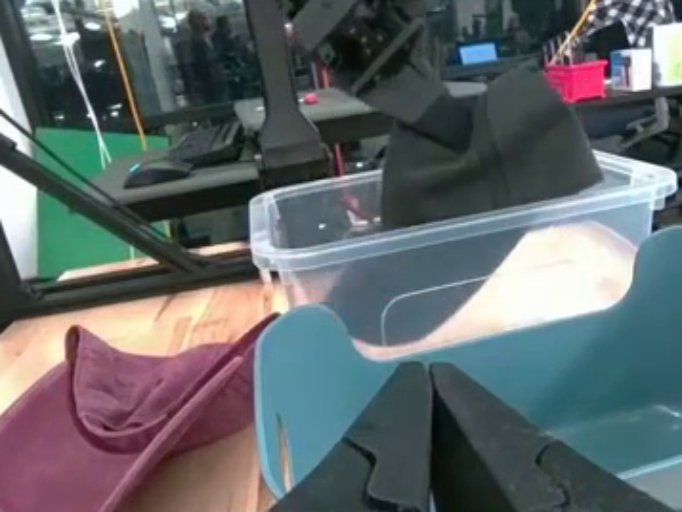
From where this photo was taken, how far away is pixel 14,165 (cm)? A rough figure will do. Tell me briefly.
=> Looks like 72 cm.
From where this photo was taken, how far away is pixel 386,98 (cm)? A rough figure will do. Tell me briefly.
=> Looks like 38 cm.
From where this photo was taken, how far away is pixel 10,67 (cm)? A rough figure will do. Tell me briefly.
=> Looks like 385 cm.
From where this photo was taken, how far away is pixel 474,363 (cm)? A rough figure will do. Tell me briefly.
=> Looks like 36 cm.
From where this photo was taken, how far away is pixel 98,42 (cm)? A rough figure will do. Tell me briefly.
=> Looks like 383 cm.
